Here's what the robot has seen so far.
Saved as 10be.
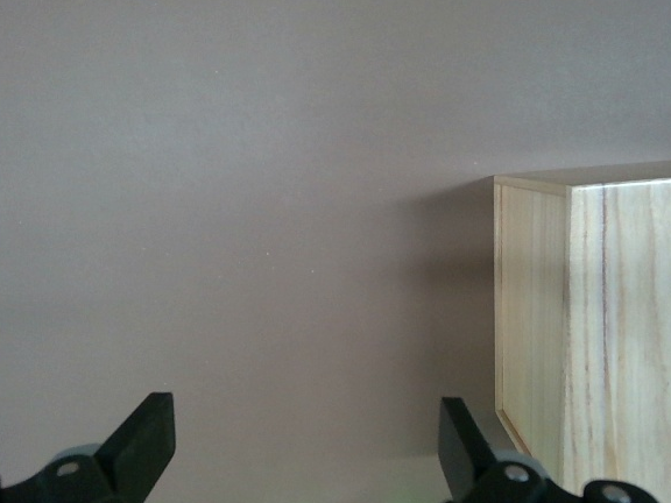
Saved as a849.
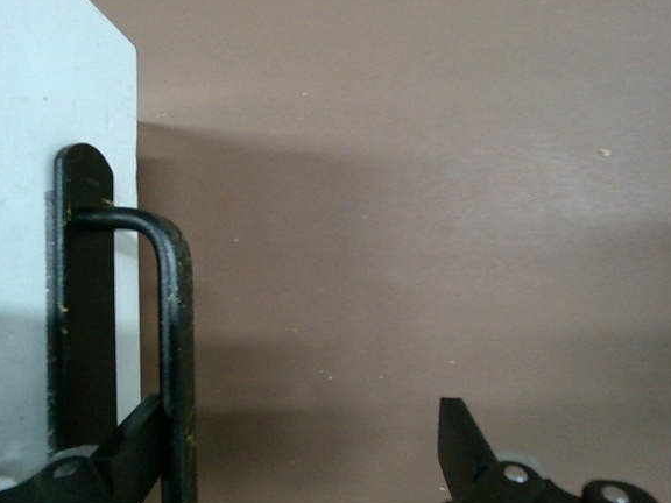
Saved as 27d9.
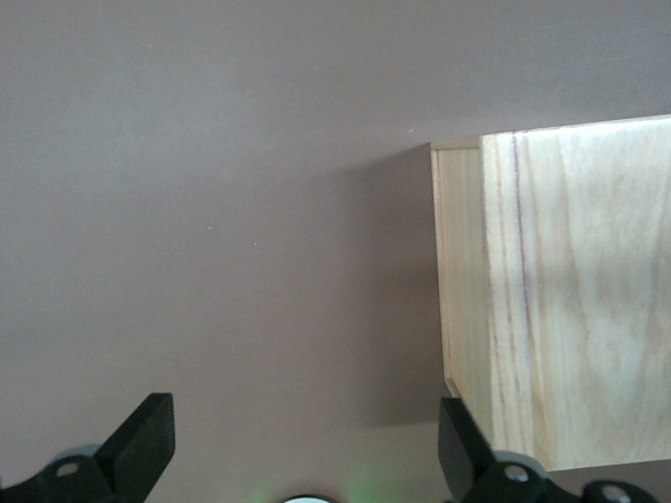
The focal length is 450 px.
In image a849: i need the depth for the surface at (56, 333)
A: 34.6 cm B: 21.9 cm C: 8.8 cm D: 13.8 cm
D
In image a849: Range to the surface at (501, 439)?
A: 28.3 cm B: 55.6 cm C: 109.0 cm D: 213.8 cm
A
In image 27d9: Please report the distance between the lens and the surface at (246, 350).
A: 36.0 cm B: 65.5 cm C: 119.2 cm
B
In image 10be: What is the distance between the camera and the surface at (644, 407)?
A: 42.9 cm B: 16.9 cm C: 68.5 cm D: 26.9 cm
A
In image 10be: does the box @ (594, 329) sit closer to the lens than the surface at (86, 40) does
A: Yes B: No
A
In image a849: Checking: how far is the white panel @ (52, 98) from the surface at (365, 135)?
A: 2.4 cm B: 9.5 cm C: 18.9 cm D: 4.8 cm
C
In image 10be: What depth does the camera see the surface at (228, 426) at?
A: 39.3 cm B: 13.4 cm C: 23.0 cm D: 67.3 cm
D
